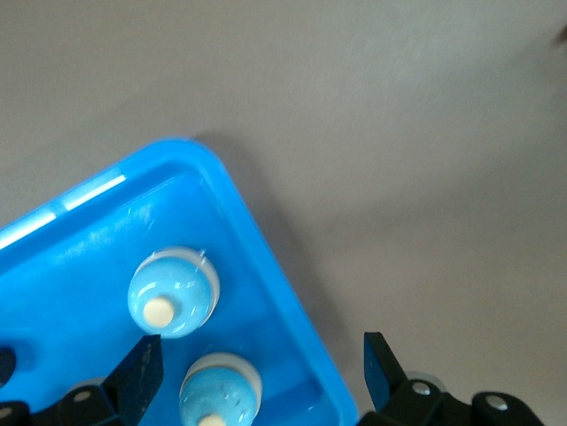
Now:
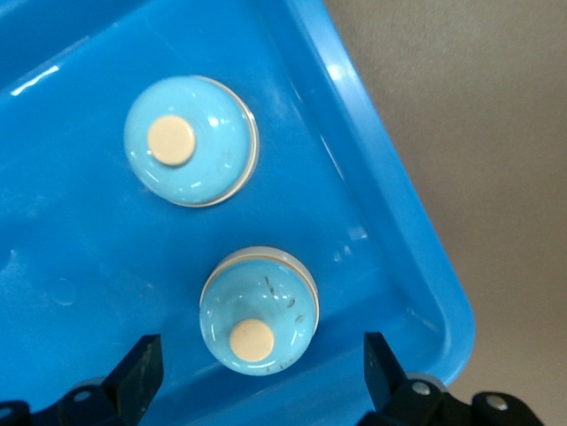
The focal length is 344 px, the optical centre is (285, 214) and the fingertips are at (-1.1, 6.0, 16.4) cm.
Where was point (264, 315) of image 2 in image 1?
[219, 412]
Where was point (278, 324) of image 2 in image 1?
[228, 417]
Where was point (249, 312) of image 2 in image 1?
[209, 409]
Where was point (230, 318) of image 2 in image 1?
[197, 412]
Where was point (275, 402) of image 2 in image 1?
out of view
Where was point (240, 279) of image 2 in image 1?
[204, 385]
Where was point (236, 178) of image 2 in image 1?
[204, 318]
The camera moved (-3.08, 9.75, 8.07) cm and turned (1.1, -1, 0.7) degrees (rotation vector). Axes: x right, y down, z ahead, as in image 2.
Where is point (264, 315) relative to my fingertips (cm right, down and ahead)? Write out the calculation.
Same point in image 1: (219, 412)
Lens distortion: small
Corrected for the turn = (219, 412) rotated by (-1.1, 1, -0.7) degrees = (227, 421)
Parallax in y = 421 - 315 = 106 px
Pixels from centre = 421 - 214 = 207 px
Depth = (focal length × move down - pixels from centre × move ahead) / parallax = (344 × 9.75 - 207 × 8.07) / 106 = (3354 - 1670.49) / 106 = 1683.51 / 106 = 15.9 cm
Right of the camera = (x - centre x) × depth / focal length = (264 - 285) × 15.9 / 344 = -1.0 cm
Down from the camera = (y - centre y) × depth / focal length = (315 - 214) × 15.9 / 344 = 4.7 cm
Offset = (right, down, depth) - fingertips = (-1.0, 4.7, 15.9) - (-1.1, 6.0, 16.4) = (0.1, -1.3, -0.5) cm
Is that point where the fingertips would close? maybe
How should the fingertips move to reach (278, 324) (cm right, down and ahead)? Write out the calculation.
Same point in image 1: (228, 417)
Lens distortion: small
Corrected for the turn = (228, 417) rotated by (-1.1, 1, -0.7) degrees = (236, 426)
Parallax in y = 426 - 324 = 102 px
Pixels from centre = 426 - 214 = 212 px
Depth = (focal length × move down - pixels from centre × move ahead) / parallax = (344 × 9.75 - 212 × 8.07) / 102 = (3354 - 1710.84) / 102 = 1643.16 / 102 = 16.1 cm
Right of the camera = (x - centre x) × depth / focal length = (278 - 285) × 16.1 / 344 = -0.3 cm
Down from the camera = (y - centre y) × depth / focal length = (324 - 214) × 16.1 / 344 = 5.1 cm
Offset = (right, down, depth) - fingertips = (-0.3, 5.1, 16.1) - (-1.1, 6.0, 16.4) = (0.8, -0.9, -0.3) cm
Is that point where the fingertips would close? yes
